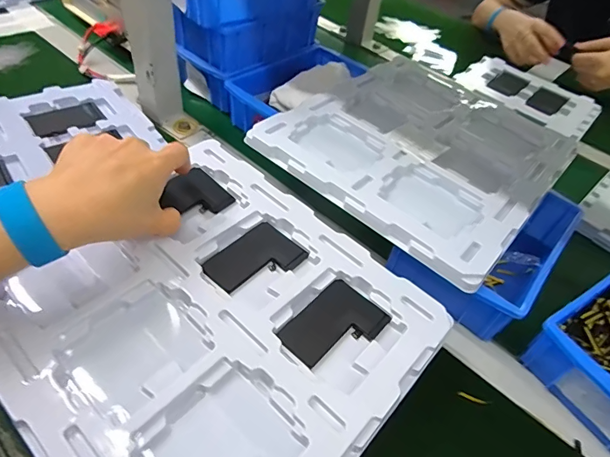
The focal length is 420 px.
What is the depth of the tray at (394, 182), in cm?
50.0
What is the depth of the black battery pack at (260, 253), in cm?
37.2
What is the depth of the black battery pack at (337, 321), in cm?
33.8
